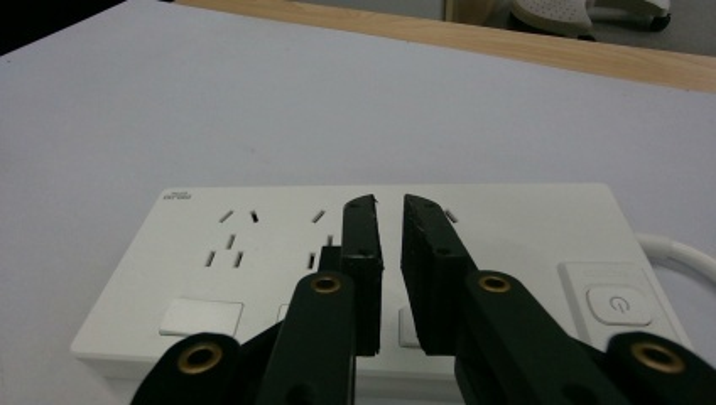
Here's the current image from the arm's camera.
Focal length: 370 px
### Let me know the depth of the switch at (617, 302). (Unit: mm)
121 mm.

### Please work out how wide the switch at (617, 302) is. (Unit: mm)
18 mm.

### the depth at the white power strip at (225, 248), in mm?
157 mm.

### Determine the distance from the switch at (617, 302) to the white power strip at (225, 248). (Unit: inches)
5.8 in.

